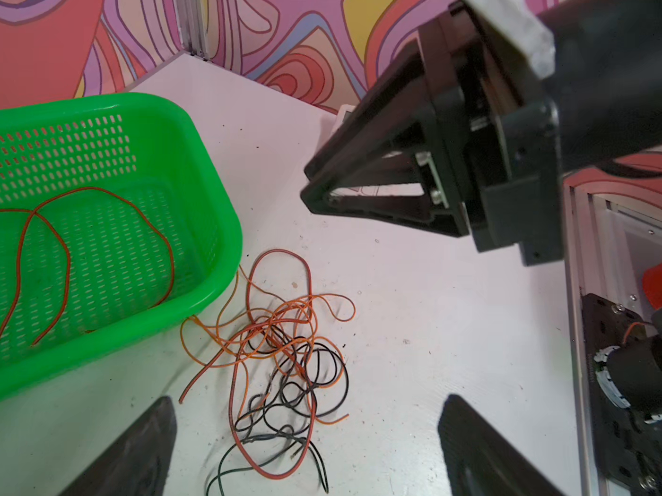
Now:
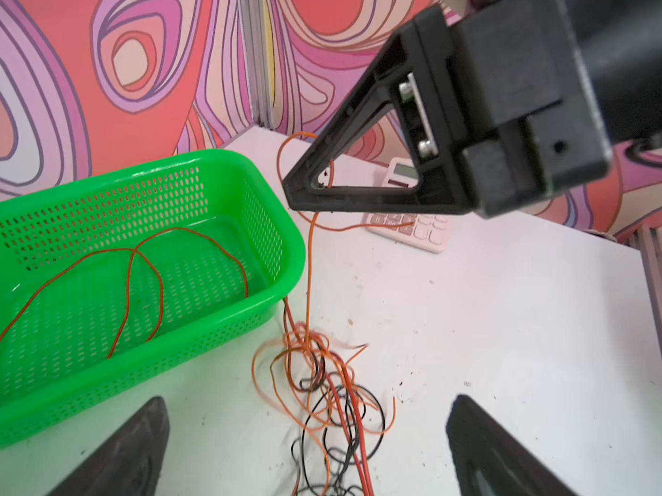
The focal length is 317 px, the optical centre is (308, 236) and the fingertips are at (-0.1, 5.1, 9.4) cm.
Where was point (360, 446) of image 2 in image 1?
[305, 409]
